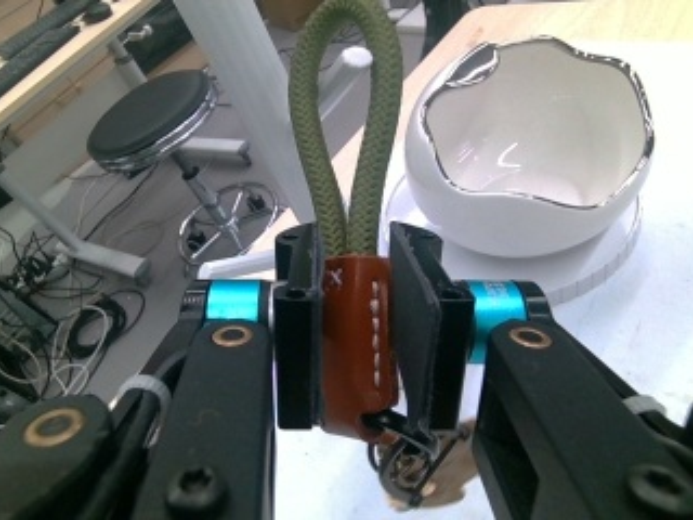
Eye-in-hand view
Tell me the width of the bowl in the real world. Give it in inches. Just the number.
5.1
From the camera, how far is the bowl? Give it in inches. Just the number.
12.1
